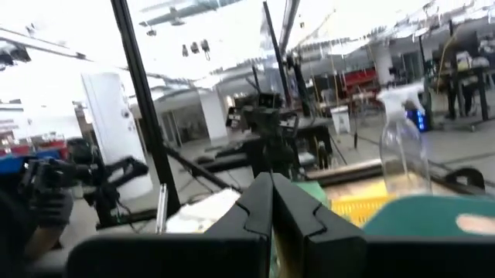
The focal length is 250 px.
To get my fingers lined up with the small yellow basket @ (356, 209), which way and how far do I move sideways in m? 0.202 m right
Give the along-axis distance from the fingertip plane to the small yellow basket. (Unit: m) approximately 0.319 m
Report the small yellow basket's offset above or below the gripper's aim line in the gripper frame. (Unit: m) 0.245 m down
